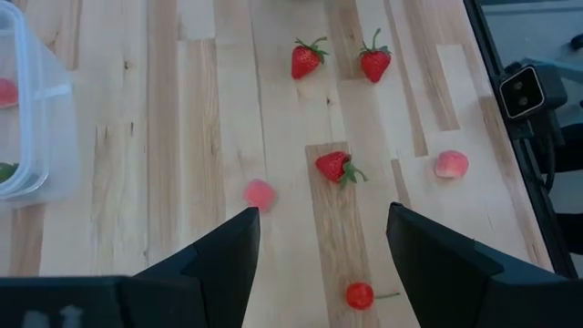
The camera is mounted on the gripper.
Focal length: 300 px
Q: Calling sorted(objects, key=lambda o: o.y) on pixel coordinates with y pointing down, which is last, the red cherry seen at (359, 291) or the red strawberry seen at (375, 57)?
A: the red cherry
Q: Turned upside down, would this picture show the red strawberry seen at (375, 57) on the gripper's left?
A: yes
